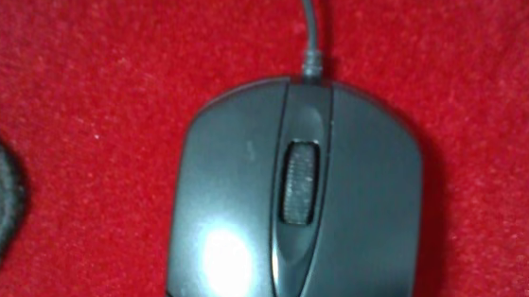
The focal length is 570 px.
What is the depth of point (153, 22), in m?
0.150
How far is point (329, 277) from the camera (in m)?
0.127
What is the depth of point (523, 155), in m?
0.152
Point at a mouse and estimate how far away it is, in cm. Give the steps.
Position in the image: (297, 204)
Endpoints: (170, 236), (417, 253)
Apparent size = sqrt((417 - 170)^2 + (253 - 236)^2) = 248 px
Actual size: about 5.6 cm
Distance = focal length * actual size / apparent size = 570 * 5.6 / 248 = 12.9 cm
